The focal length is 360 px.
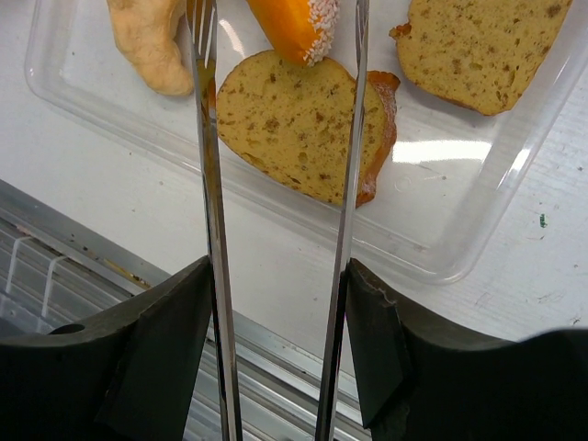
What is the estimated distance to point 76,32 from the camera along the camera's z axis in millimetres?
301

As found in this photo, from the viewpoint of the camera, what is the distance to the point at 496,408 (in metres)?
0.043

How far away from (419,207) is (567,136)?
0.296ft

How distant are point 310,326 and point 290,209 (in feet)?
0.294

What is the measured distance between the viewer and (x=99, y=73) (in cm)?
29.9

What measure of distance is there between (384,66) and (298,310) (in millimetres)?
180

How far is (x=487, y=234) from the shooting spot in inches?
8.82

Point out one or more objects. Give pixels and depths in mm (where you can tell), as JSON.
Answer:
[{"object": "toast slice", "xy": [294, 138], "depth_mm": 226}, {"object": "clear tray", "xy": [459, 247]}]

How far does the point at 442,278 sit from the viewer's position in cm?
23.6

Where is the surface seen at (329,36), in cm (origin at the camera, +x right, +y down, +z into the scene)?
(1.8, -9.9, 18.7)

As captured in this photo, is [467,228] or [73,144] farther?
[73,144]

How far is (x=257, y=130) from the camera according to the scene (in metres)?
0.232

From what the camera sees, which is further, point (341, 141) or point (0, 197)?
point (0, 197)

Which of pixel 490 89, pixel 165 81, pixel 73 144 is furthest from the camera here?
pixel 73 144

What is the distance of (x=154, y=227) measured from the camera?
0.992 feet

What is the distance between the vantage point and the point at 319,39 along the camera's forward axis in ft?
0.601

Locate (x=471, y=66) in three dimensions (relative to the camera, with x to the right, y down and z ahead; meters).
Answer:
(0.097, -0.087, 0.195)
